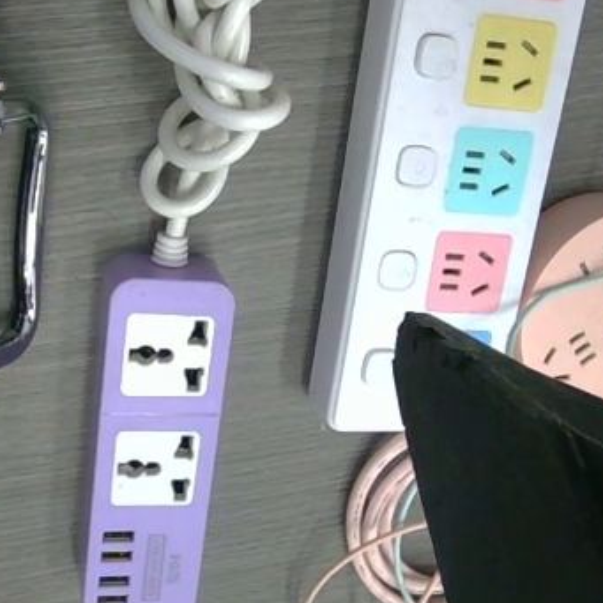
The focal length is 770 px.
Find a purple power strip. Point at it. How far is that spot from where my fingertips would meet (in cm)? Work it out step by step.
Where the fingertips would meet: at (174, 322), depth ≈ 14.9 cm
Purple power strip: at (167, 301), depth ≈ 29.1 cm
Ahead = object depth - fingertip depth = 29.1 - 14.9 = 14.2 cm
Right of the fingertips ≈ -0.6 cm
Down from the fingertips ≈ 0.9 cm
Distance = √(ahead² + right² + down²) = √(14.2² + (-0.6)² + 0.9²) = 14.2 cm
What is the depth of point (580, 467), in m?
0.077
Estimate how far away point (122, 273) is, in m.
0.295
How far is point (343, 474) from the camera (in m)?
0.362
